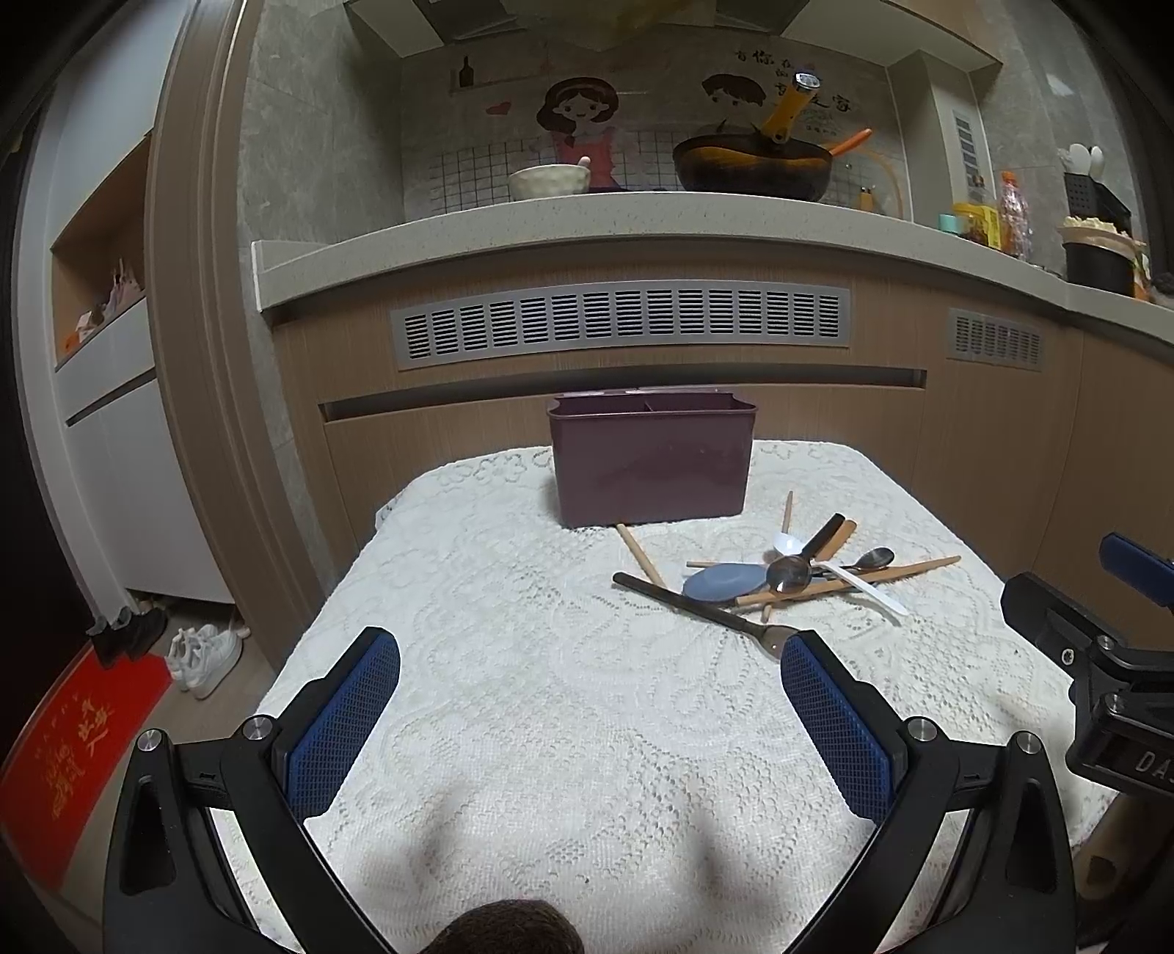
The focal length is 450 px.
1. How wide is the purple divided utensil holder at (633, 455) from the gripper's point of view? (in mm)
177mm
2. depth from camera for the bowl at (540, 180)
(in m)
0.488m
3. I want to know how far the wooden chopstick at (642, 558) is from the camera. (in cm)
36.8cm
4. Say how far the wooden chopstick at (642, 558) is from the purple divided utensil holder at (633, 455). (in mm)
90mm
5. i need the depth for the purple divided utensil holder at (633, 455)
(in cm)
39.1cm
